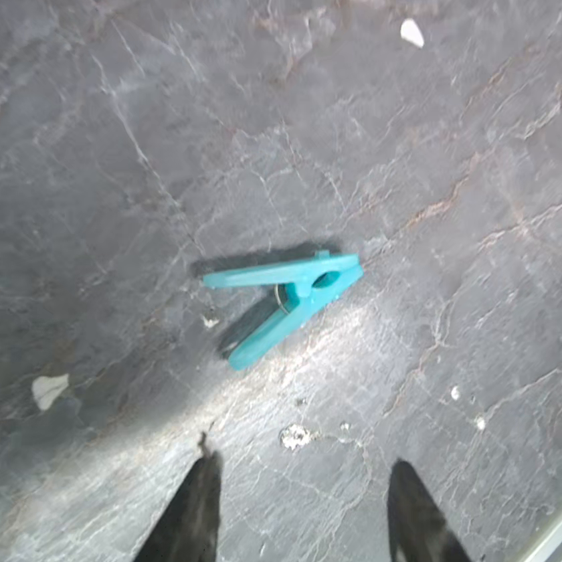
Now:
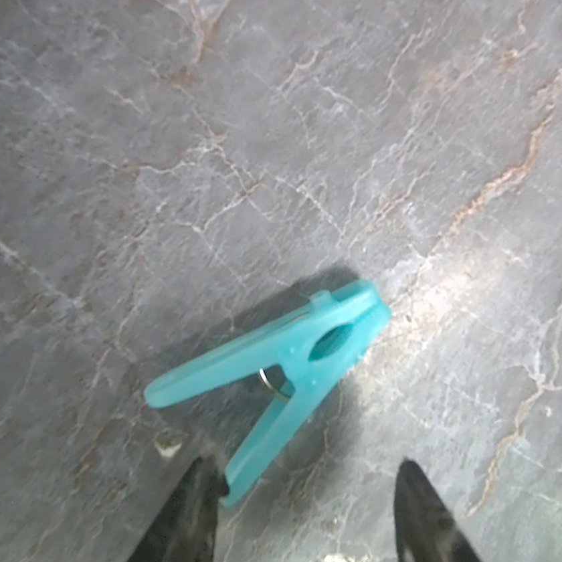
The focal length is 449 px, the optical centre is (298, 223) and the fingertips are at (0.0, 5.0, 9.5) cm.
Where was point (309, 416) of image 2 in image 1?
[303, 324]
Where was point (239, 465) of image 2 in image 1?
[252, 346]
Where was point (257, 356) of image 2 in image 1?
[281, 275]
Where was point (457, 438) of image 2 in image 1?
[385, 363]
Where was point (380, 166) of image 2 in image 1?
[373, 175]
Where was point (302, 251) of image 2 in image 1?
[320, 213]
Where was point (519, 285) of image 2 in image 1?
[435, 273]
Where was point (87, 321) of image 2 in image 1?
[180, 218]
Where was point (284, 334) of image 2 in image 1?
[299, 266]
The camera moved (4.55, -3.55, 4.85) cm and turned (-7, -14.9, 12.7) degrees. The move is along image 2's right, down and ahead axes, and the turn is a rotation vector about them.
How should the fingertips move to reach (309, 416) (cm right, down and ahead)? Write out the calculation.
Same point in image 1: (303, 324)
Lens distortion: small
Without the rotation = (303, 324) rotated by (7, 14.9, -12.7) degrees = (438, 254)
Shift in y = 254 − 416 = -162 px
Pixels from centre = 254 − 223 = 31 px
Depth = (focal length × move down − pixels from centre × move ahead) ÷ shift = (449 × (-3.55) − 31 × 4.85) ÷ (-162) = (-1593.95 − 150.35) ÷ (-162) = -1744.3 ÷ (-162) = 10.8 cm
Right of the camera ≈ 0.3 cm
Down from the camera ≈ 4.3 cm
From the fingertips = (right, down, depth) − fingertips = (0.3, 4.3, 10.8) − (0.0, 5.0, 9.5) = (0.3, -0.7, 1.3) cm
Between the fingers? maybe
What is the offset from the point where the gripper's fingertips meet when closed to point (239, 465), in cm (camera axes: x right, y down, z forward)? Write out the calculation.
Same point in image 1: (252, 346)
Lens distortion: small
Without the rotation = (252, 346) rotated by (7, 14.9, -12.7) degrees = (390, 284)
Shift in y = 284 − 465 = -181 px
Pixels from centre = 284 − 223 = 61 px
Depth = (focal length × move down − pixels from centre × move ahead) ÷ shift = (449 × (-3.55) − 61 × 4.85) ÷ (-181) = (-1593.95 − 295.85) ÷ (-181) = -1889.8 ÷ (-181) = 10.4 cm
Right of the camera ≈ -1.4 cm
Down from the camera ≈ 5.2 cm
From the fingertips = (right, down, depth) − fingertips = (-1.4, 5.2, 10.4) − (0.0, 5.0, 9.5) = (-1.4, 0.2, 0.9) cm
Between the fingers? maybe
